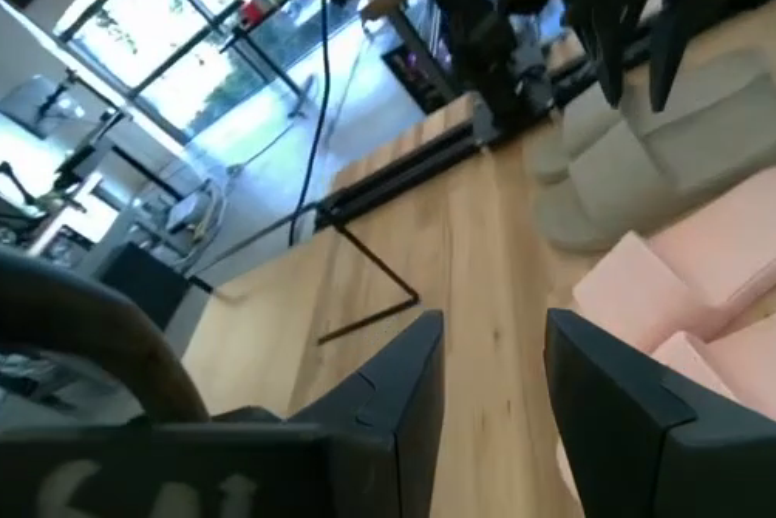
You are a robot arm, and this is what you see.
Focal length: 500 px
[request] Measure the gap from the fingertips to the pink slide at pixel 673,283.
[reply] 28.2 centimeters.
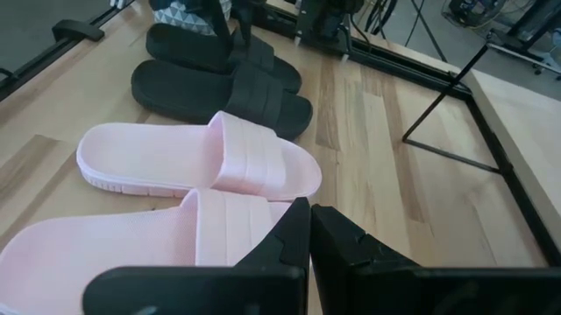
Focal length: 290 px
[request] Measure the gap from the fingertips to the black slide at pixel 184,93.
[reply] 30.0 centimeters.
